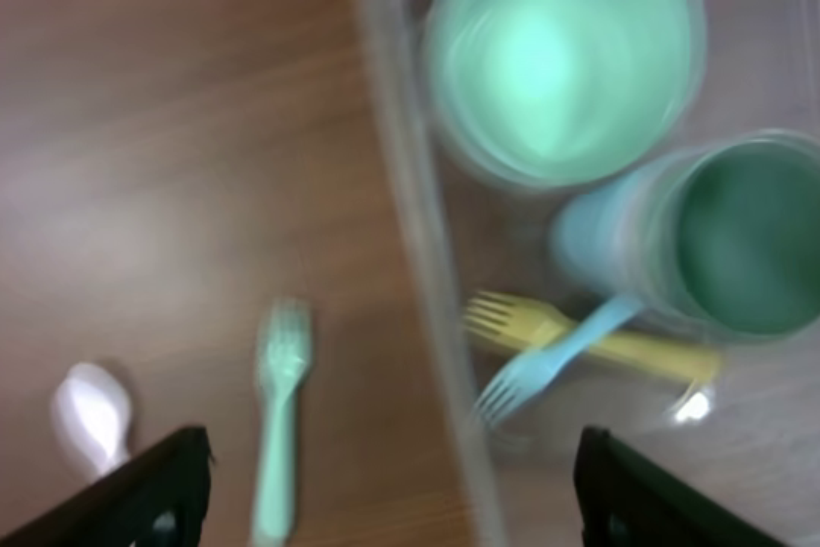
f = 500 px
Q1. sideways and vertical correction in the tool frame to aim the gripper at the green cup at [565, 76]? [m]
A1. right 0.090; up 0.052

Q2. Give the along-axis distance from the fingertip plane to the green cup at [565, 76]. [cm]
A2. 20.9

